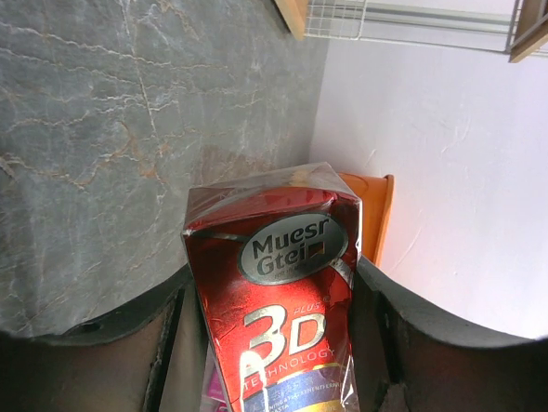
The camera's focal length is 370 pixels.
What distance separates pixel (117, 143) from the camera?
16.6 centimetres
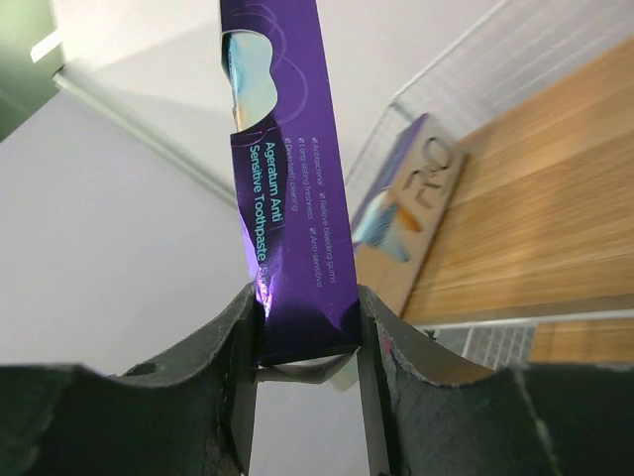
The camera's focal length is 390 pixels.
What distance separates pixel (282, 132) from the camera?
14.1 centimetres
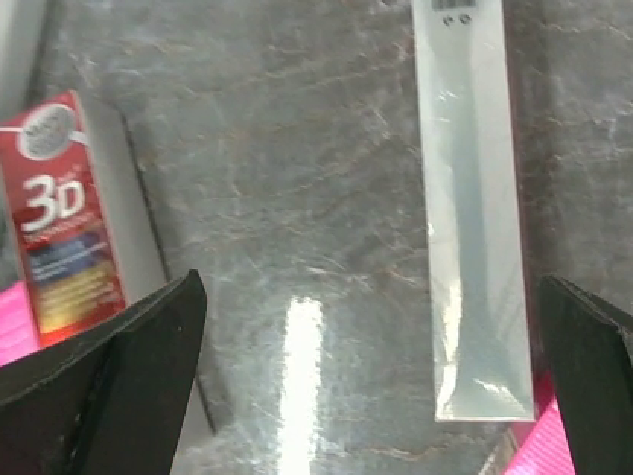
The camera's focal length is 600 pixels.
What distance separates pixel (486, 332) from the camera?
23.2 centimetres
